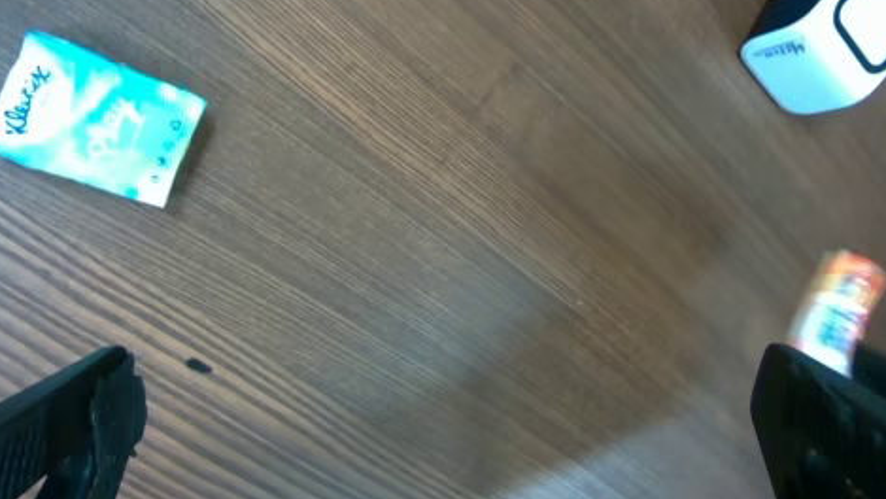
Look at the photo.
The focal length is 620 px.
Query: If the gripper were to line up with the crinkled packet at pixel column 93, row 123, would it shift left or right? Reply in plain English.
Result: In this image, the crinkled packet at pixel column 93, row 123 sits on the gripper's left.
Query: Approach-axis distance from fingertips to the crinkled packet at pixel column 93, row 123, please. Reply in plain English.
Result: The along-axis distance from the fingertips to the crinkled packet at pixel column 93, row 123 works out to 16.2 centimetres.
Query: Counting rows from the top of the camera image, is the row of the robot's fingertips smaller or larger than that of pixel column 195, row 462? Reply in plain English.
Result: The row number is smaller for the robot's fingertips.
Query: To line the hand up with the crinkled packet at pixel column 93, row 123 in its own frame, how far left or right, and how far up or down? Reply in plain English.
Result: In the end effector's frame, pointing the fingers straight at the crinkled packet at pixel column 93, row 123 calls for a shift of 14.6 centimetres left and 2.4 centimetres down.
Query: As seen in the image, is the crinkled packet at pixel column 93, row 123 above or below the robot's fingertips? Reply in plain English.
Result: In the image, the crinkled packet at pixel column 93, row 123 is above the robot's fingertips.
